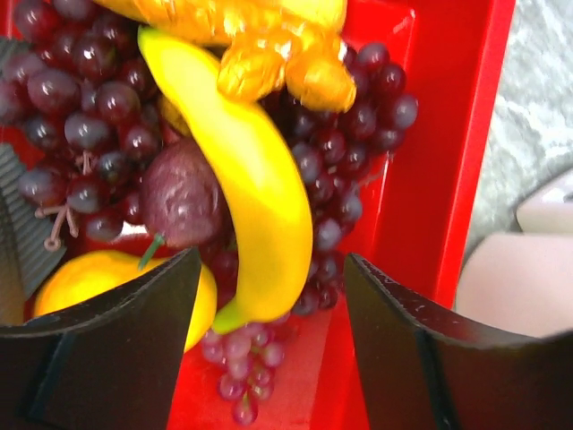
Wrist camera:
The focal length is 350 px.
If the image is turned a quarter turn clockwise, does the banana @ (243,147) end up higher or lower than the yellow fruit @ (92,273)? Answer: lower
If the robot visits the yellow fruit @ (92,273) first and then the banana, which way does it travel between them, right or left? Answer: right
